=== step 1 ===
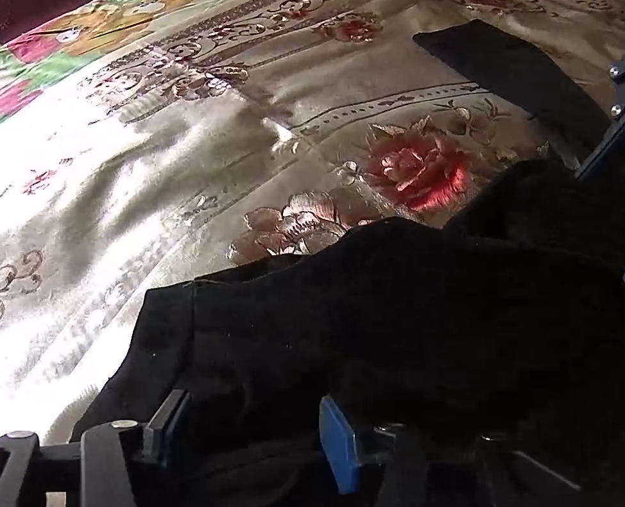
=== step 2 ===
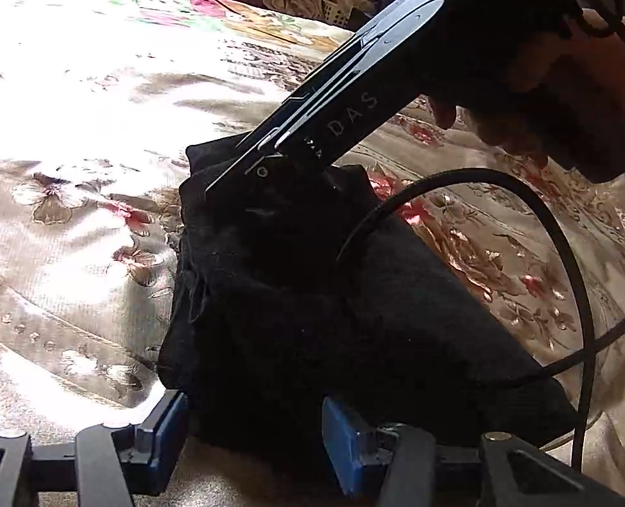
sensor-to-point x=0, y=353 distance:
19.0 cm
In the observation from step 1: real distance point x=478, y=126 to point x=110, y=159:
33.8 cm
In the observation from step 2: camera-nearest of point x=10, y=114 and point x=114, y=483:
point x=114, y=483
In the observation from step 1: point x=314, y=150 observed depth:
39.7 cm
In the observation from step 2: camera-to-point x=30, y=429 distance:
16.9 cm
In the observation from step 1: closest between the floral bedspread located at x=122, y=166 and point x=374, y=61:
the floral bedspread located at x=122, y=166
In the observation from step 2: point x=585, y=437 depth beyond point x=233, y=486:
11.1 cm
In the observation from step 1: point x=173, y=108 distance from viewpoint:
46.0 cm
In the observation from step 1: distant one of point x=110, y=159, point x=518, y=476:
point x=110, y=159
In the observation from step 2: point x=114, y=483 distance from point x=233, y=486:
13.2 cm
